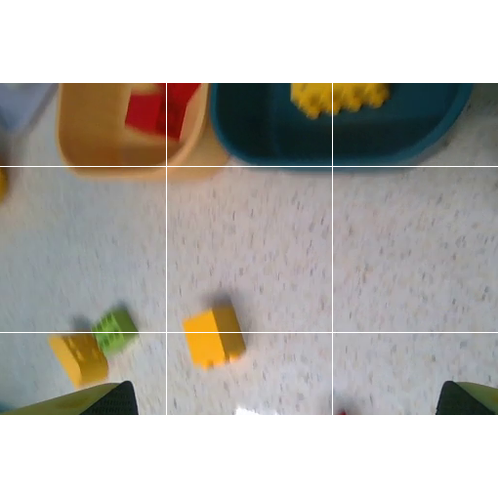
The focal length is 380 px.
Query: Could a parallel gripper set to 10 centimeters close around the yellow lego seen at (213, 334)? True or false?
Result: True
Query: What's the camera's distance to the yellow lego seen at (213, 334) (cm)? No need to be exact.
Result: 29 centimeters
